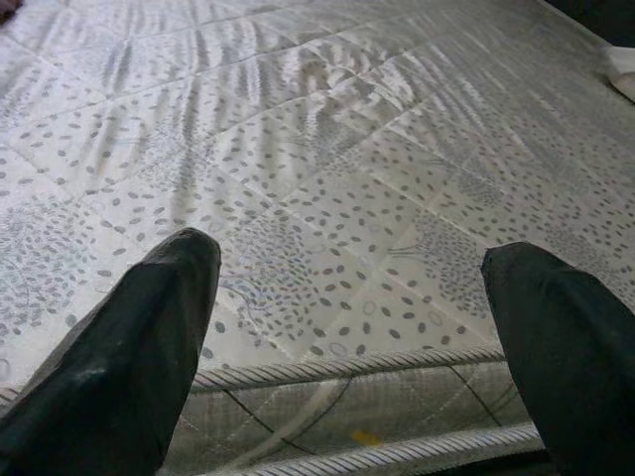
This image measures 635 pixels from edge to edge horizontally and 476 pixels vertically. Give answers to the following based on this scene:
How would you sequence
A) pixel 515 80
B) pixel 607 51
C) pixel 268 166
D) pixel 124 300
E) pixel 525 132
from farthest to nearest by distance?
pixel 607 51 → pixel 515 80 → pixel 525 132 → pixel 268 166 → pixel 124 300

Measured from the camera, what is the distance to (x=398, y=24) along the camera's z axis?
0.771 metres

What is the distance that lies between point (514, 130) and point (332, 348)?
46.1 centimetres

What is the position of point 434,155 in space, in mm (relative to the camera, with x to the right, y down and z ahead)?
(132, -87, 459)

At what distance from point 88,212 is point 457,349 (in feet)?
0.903

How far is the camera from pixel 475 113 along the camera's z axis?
56.9 centimetres

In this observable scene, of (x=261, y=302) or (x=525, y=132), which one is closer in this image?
(x=261, y=302)

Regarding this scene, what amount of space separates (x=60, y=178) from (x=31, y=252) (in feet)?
0.239

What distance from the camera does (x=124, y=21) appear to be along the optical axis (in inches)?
19.65

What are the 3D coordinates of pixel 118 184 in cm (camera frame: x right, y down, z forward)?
(-15.3, -3.6, 31.1)

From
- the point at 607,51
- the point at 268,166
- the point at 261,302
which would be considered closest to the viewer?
the point at 261,302

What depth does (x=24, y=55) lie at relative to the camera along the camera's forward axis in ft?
1.305

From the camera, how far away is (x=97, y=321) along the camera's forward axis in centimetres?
6.1

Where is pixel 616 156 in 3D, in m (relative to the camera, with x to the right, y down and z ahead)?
(0.446, -0.113, 0.602)

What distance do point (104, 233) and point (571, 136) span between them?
0.641m

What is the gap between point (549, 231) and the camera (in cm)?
41.2

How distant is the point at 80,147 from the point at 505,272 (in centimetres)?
34.3

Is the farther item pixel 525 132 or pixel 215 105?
pixel 525 132

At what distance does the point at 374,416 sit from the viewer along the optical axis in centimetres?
25.8

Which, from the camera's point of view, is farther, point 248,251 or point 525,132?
point 525,132

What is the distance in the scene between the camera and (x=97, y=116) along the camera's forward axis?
0.361 meters

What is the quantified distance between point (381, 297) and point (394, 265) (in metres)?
0.037

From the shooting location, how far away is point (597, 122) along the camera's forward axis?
68.5 centimetres
